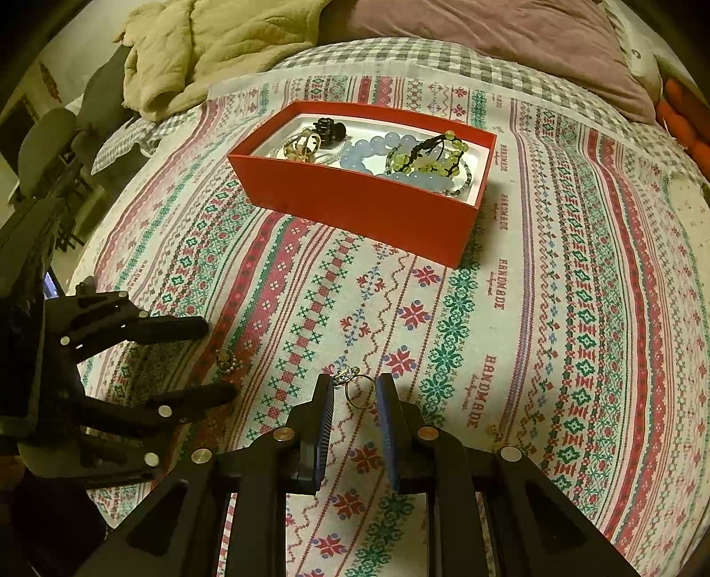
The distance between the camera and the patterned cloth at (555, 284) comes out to 15cm.
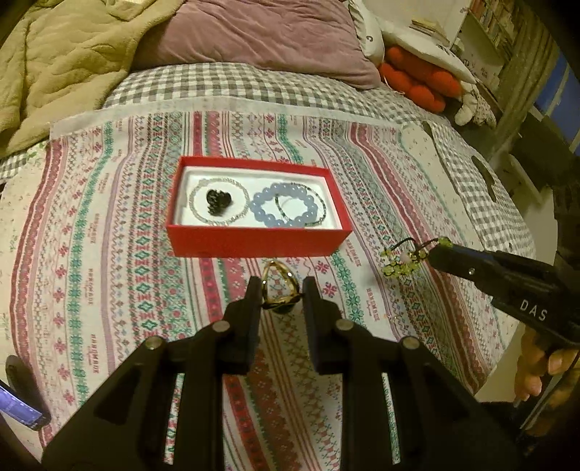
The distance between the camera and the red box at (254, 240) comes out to 21cm.
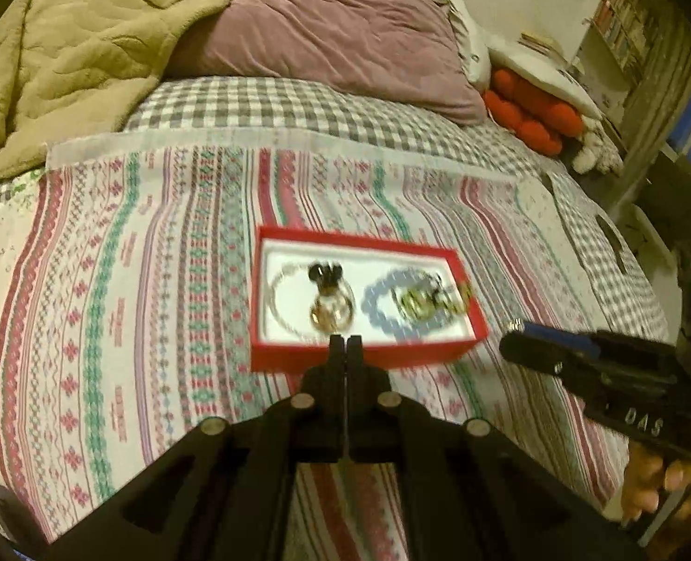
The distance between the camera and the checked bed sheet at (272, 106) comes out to 34cm.
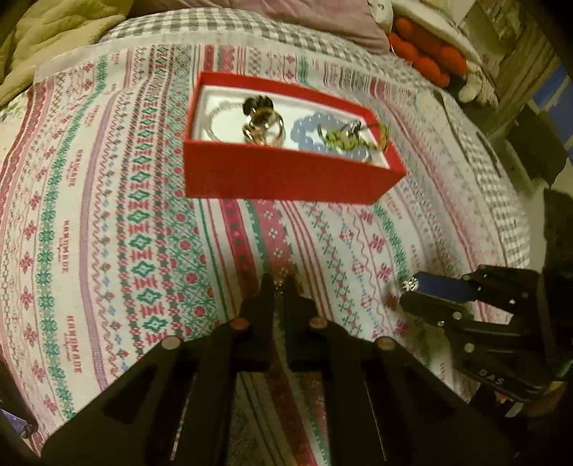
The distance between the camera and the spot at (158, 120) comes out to 17cm.
